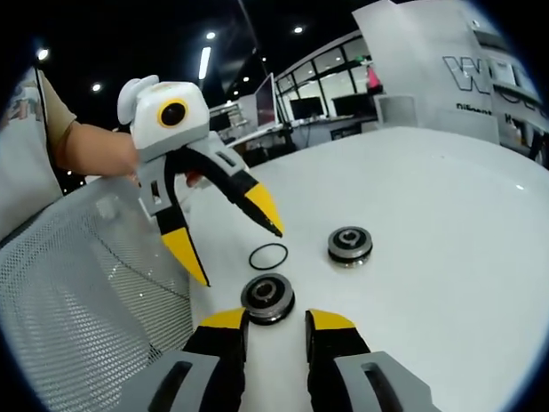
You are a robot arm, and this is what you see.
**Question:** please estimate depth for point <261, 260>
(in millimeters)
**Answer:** 198

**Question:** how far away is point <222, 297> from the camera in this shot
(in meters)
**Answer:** 0.16

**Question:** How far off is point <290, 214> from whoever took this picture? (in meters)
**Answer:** 0.27

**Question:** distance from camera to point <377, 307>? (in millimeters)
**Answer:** 108

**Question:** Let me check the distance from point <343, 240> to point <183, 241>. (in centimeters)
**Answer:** 13

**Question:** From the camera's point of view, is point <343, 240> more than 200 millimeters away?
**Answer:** no

